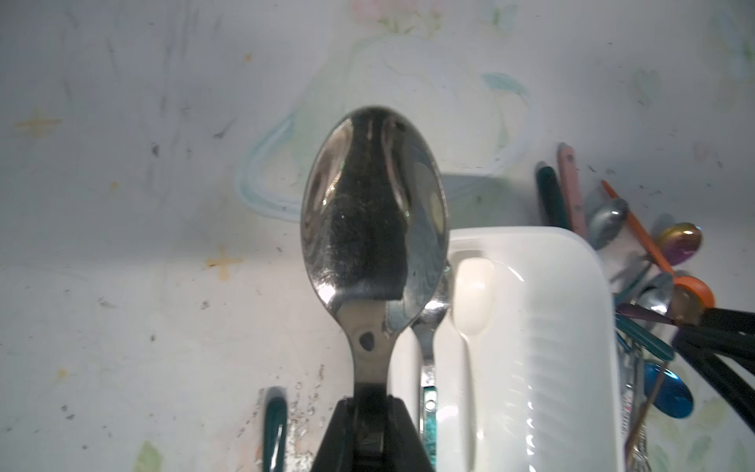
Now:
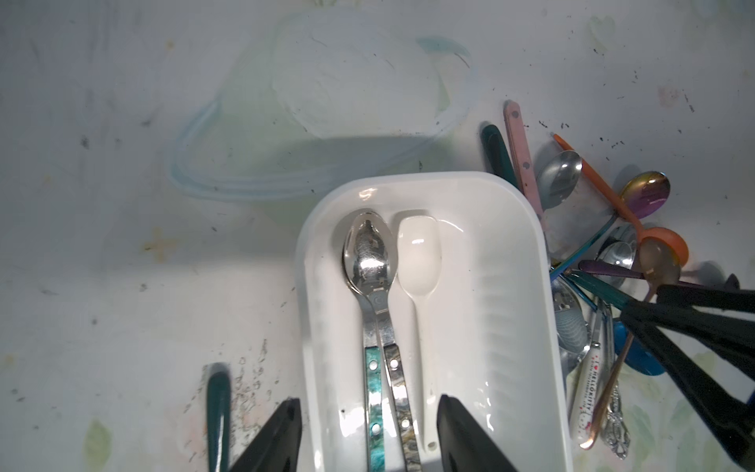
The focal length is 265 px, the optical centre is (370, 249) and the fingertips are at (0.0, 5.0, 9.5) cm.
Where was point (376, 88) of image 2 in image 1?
[443, 120]
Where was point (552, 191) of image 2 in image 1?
[601, 236]
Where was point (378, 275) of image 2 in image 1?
[437, 316]
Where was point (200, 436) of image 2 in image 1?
[252, 461]
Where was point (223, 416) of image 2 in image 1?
[279, 442]
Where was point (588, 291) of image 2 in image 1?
[623, 332]
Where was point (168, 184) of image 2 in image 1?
[236, 200]
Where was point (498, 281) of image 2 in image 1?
[552, 326]
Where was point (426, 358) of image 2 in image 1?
[476, 396]
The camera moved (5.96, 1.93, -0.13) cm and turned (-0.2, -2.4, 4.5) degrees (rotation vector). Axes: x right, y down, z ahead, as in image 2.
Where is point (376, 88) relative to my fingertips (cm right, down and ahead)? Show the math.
In image 1: (443, 120)
Lens distortion: small
Without the rotation = (443, 120) rotated by (0.2, 2.4, -4.5) degrees = (445, 111)
Disparity in x = 445 - 376 = 69 px
Pixels from centre = 445 - 370 = 75 px
Depth = (focal length * move right - pixels from centre * move ahead) / disparity = (265 * 5.96 - 75 * (-0.13)) / 69 = (1579.4 - (-9.75)) / 69 = 1589.15 / 69 = 23.0 cm
Right of the camera ~ 0.6 cm
Down from the camera ~ -13.1 cm
From the fingertips = (right, down, depth) - fingertips = (0.6, -13.1, 23.0) - (0.0, 5.0, 9.5) = (0.6, -18.1, 13.5) cm
Between the fingers? no
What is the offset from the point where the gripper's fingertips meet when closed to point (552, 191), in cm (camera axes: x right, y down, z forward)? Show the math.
In image 1: (601, 236)
Lens distortion: small
Without the rotation = (601, 236) rotated by (0.2, 2.4, -4.5) degrees = (619, 215)
Disparity in x = 619 - 552 = 67 px
Pixels from centre = 619 - 370 = 249 px
Depth = (focal length * move right - pixels from centre * move ahead) / disparity = (265 * 5.96 - 249 * (-0.13)) / 67 = (1579.4 - (-32.37)) / 67 = 1611.77 / 67 = 24.1 cm
Right of the camera ~ 16.7 cm
Down from the camera ~ -4.9 cm
From the fingertips = (right, down, depth) - fingertips = (16.7, -4.9, 24.1) - (0.0, 5.0, 9.5) = (16.7, -9.9, 14.6) cm
Between the fingers? no
